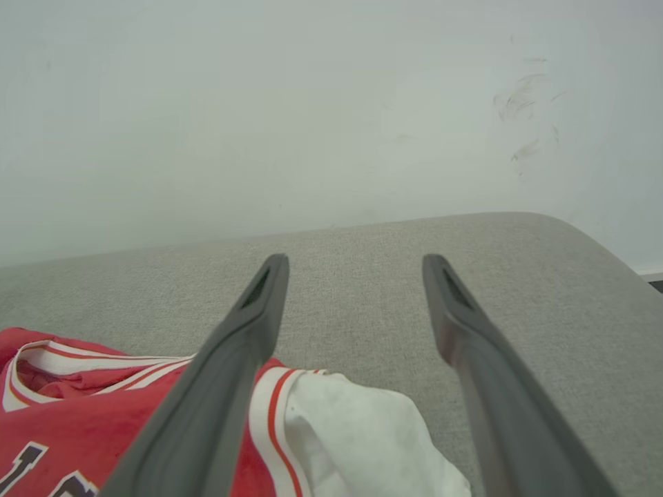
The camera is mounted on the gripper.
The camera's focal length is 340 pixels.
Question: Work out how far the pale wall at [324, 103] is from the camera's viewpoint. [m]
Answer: 0.527 meters

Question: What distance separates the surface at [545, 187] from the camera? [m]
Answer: 0.587 meters

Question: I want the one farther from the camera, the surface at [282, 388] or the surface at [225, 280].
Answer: the surface at [225, 280]

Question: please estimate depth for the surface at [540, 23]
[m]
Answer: 0.458 meters

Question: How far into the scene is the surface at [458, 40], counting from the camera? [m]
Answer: 0.476 meters

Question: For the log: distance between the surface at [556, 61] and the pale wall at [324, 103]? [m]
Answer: 0.363 meters

